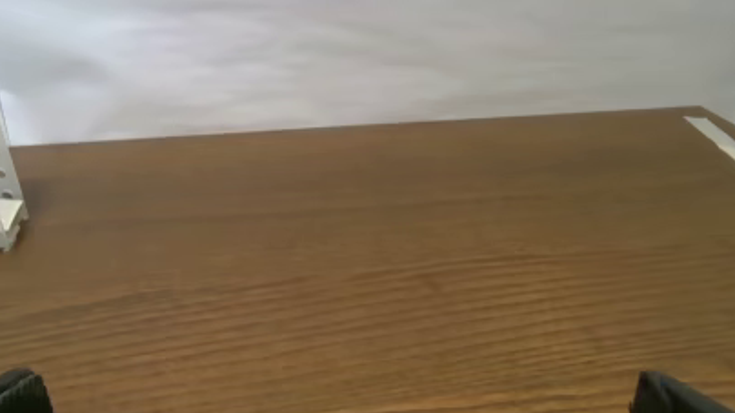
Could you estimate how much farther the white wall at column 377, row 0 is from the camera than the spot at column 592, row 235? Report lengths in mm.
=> 114 mm behind.
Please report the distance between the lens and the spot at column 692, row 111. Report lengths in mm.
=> 725 mm or so.
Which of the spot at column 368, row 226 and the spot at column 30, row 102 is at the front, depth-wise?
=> The spot at column 368, row 226, I think.
